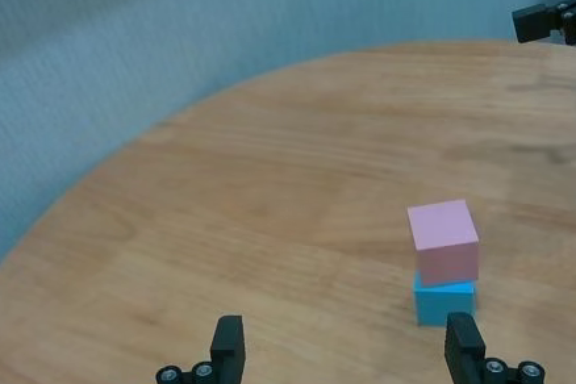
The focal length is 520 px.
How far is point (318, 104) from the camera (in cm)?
49.0
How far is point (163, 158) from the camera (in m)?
0.474
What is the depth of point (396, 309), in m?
0.295
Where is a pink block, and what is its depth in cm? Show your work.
Position in the image: (445, 236)
Opposite edges: (439, 202), (451, 282)
Size in the image = sqrt((451 - 439)**2 + (282 - 202)**2) = 81 px
True size ~ 4.0 cm
Distance = focal length * true size / size in the image = 520 * 4.0 / 81 = 25.7 cm
